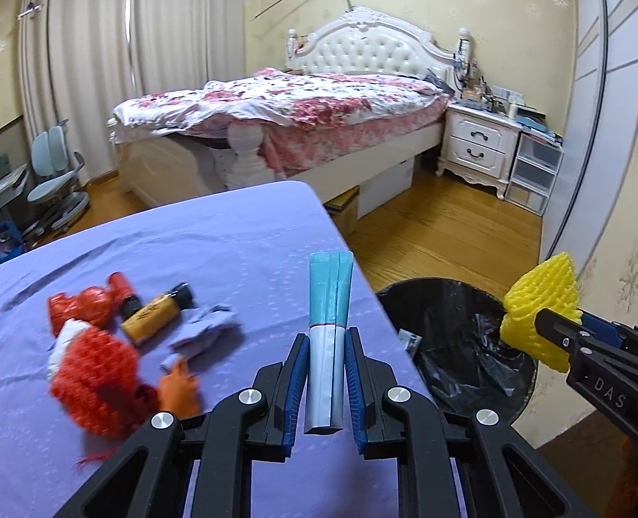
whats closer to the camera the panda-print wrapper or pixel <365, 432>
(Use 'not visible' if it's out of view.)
not visible

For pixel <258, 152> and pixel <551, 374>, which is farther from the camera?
pixel <258, 152>

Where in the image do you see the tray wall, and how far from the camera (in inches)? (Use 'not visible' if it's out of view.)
not visible

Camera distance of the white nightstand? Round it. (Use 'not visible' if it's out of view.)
64 inches

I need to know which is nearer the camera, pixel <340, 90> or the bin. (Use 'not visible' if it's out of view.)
the bin

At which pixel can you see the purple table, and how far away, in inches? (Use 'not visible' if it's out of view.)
<237, 245>, 12 inches

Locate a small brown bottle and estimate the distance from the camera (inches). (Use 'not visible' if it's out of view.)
<157, 313>, 8 inches

